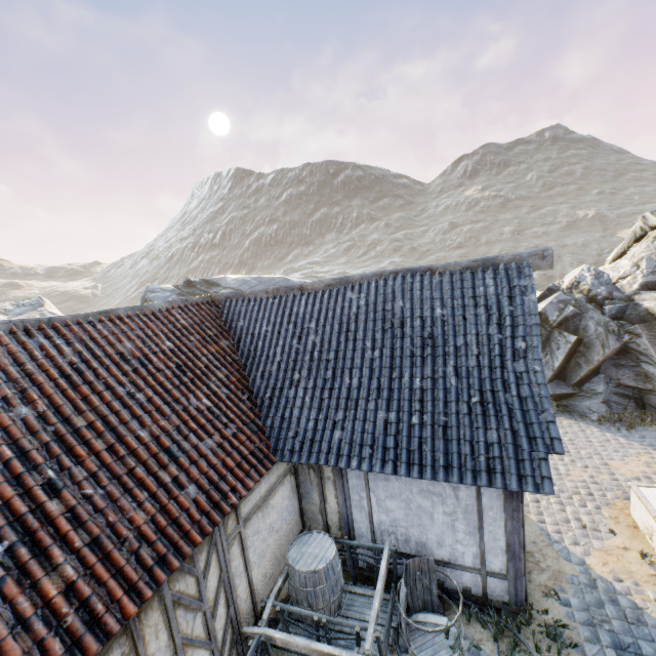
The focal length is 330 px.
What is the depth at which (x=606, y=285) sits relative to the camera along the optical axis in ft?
42.5

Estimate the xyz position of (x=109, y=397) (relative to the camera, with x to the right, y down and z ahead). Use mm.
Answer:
(-3328, 1052, 4988)

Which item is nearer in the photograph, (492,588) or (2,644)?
(2,644)

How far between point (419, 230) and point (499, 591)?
78.0 m

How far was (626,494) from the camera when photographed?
8023 millimetres

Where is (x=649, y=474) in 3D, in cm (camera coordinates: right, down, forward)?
(844, 384, 862)

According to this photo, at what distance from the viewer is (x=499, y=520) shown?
554cm

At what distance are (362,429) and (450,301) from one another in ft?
9.40

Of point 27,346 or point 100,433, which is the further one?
point 27,346

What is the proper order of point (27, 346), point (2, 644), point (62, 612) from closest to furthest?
point (2, 644)
point (62, 612)
point (27, 346)

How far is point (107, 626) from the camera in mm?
3189

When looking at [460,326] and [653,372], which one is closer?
[460,326]

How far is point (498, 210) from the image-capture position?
240 feet

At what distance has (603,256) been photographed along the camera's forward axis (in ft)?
151

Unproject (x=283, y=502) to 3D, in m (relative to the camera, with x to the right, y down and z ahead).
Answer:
(-0.87, 3.40, 6.38)

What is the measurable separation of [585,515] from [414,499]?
15.6 ft

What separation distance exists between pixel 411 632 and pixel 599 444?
27.9ft

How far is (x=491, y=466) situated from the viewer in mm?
4688

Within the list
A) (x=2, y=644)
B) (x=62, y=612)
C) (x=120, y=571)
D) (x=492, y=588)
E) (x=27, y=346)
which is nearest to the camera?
(x=2, y=644)

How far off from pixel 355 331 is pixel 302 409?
185cm

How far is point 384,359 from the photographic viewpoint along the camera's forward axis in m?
6.17

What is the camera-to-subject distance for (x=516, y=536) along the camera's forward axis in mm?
5480

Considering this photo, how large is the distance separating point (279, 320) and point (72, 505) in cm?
480
